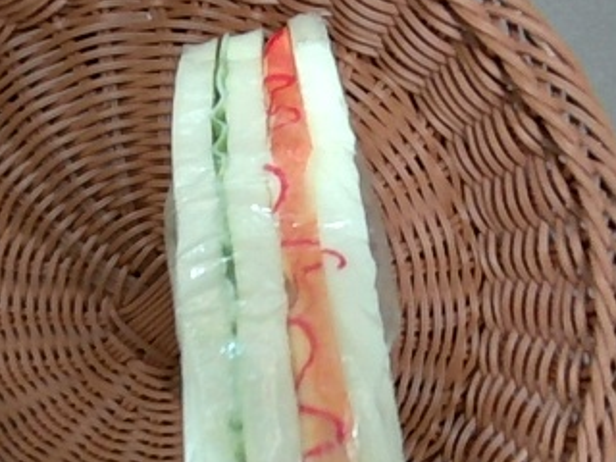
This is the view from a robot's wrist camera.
Q: I want to know how far the point at x=208, y=241 is from the camera. I need it in centimetres.
A: 17.9 cm.
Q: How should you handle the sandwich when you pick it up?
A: I should grip it gently from both sides so that the layers don't get squashed.
Q: Give me the depth of the sandwich at x=283, y=310. I need it in centimetres.
A: 16.9 cm.
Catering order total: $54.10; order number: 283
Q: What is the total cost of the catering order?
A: The catering order costs $54.10 in total.
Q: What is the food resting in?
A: It is resting in a brown woven wicker basket.
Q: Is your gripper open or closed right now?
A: I can't tell, because none of my gripper's fingers are visible in this view.
Q: In this photo, does the point at x=29, y=183 lie less than 50 cm from the point the shot was taken from? Return a boolean.
A: True
